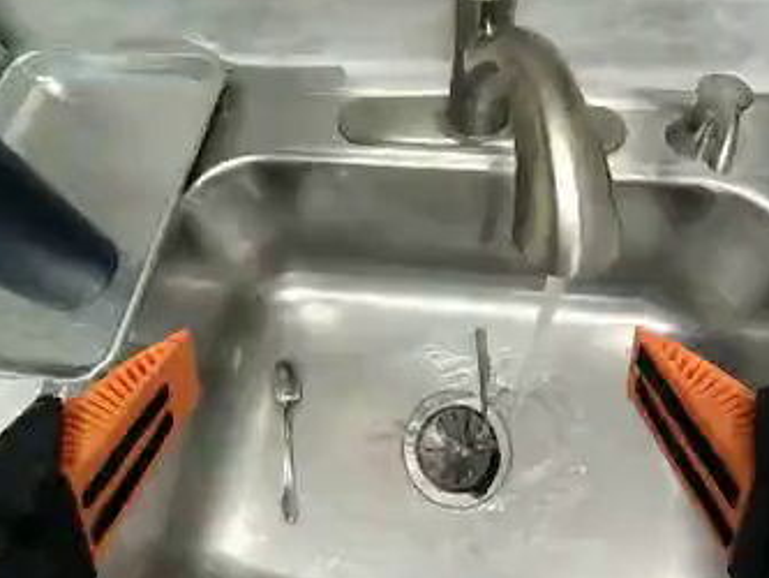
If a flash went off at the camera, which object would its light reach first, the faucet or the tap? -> The faucet.
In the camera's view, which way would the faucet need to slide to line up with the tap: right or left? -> Right.
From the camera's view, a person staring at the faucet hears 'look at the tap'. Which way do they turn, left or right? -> Right.
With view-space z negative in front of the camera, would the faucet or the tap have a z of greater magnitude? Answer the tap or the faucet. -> The tap.
